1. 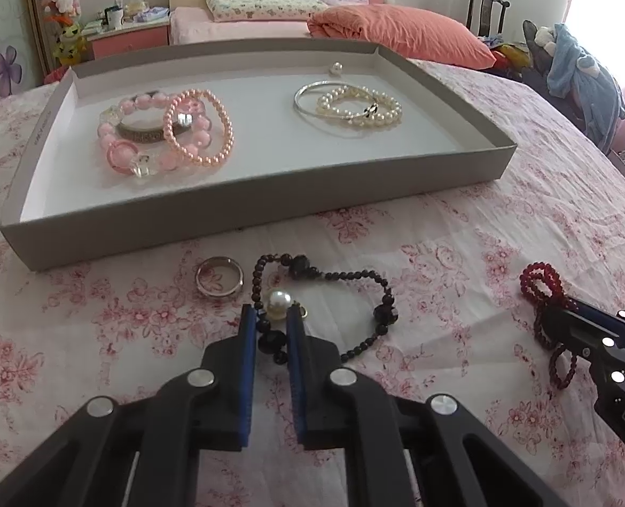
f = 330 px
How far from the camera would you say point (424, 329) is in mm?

143

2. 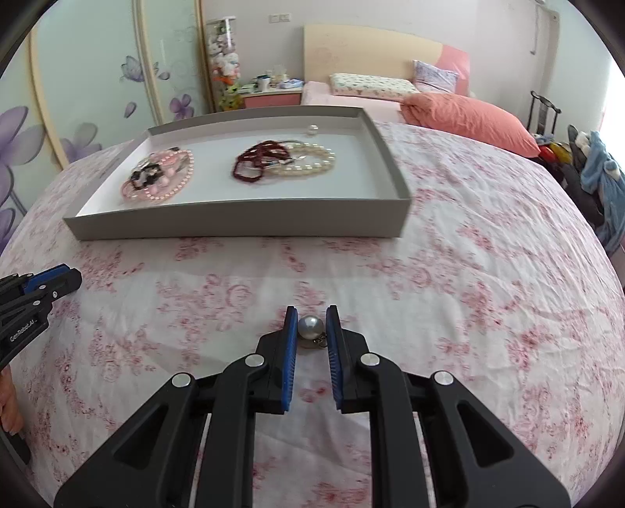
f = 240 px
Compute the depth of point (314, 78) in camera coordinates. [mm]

1632

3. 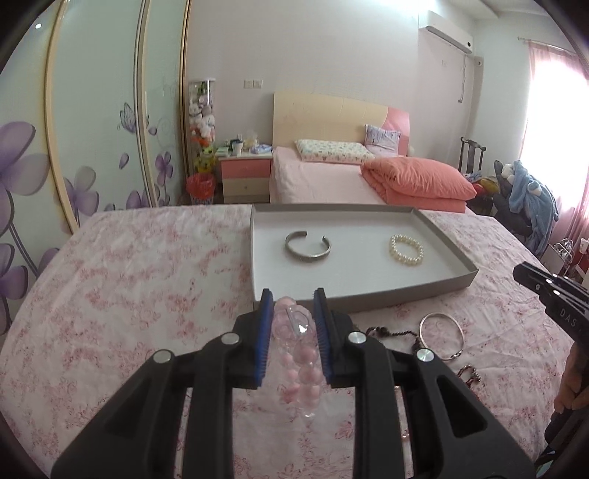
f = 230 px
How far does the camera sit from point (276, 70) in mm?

1687

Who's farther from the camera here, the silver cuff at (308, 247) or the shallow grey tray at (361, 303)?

silver cuff

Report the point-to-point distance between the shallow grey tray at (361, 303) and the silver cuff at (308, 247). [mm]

132

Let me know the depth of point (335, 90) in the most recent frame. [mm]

1856

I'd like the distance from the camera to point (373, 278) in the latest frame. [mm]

289

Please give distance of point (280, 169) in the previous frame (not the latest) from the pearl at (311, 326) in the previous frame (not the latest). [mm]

150

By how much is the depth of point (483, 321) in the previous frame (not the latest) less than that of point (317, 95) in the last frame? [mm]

1714

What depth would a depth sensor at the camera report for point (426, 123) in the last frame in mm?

2112

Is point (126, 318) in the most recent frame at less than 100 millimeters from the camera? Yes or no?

No

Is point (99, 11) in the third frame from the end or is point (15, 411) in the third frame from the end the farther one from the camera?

point (99, 11) in the third frame from the end

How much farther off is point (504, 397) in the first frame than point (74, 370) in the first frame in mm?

25

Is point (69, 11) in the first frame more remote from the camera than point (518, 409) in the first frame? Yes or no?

Yes

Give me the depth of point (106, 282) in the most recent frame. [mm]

236

